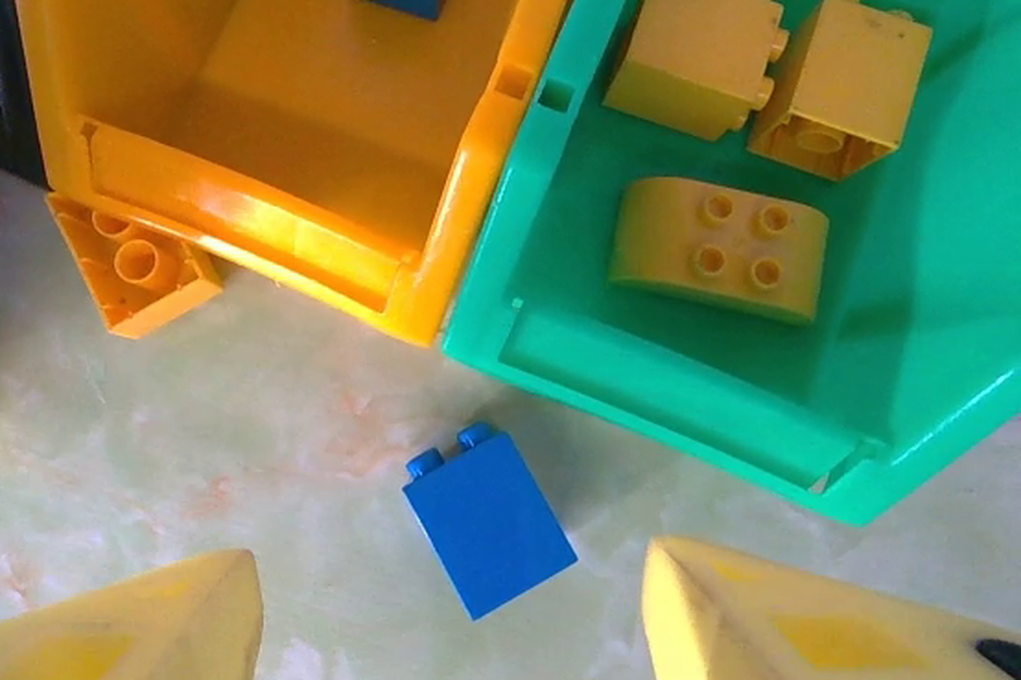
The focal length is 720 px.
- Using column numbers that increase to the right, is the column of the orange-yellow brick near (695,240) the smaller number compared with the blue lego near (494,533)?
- no
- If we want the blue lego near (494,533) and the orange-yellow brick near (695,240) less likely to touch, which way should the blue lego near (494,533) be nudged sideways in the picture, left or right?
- left
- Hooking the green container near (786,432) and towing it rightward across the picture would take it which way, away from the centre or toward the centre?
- away from the centre
